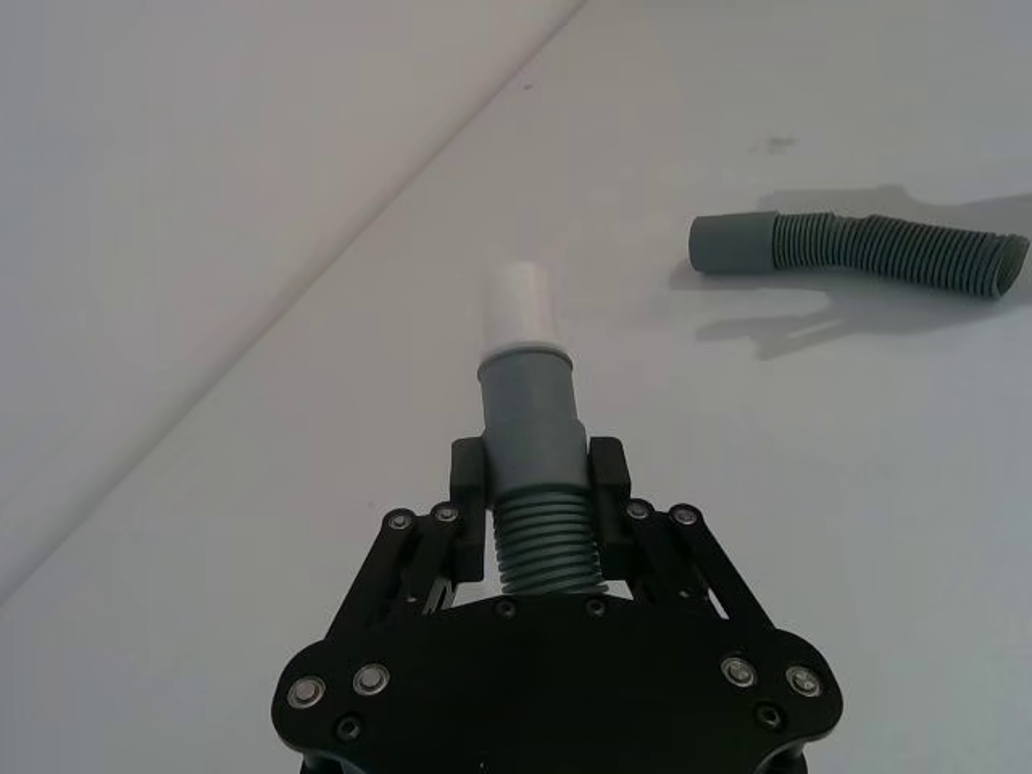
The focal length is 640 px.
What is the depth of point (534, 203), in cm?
36.7
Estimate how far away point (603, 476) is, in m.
0.15
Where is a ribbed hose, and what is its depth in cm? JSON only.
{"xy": [952, 258], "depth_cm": 23.0}
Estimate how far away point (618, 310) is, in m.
0.29
